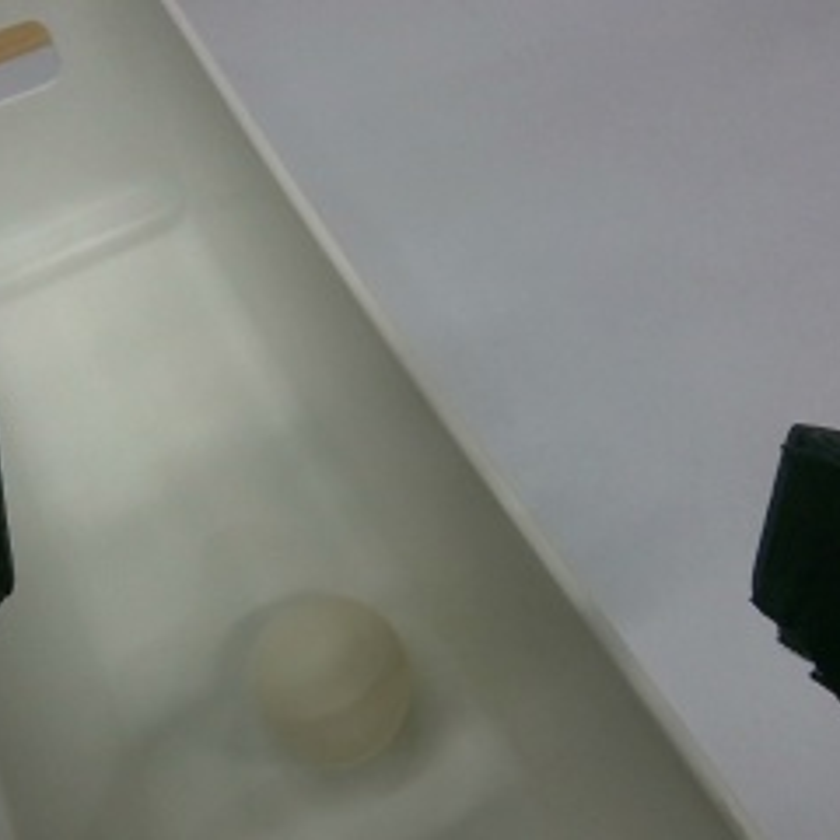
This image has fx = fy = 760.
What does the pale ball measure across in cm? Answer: 4.4
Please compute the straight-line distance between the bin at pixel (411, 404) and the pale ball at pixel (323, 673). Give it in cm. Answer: 9.4
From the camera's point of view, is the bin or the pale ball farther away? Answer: pale ball
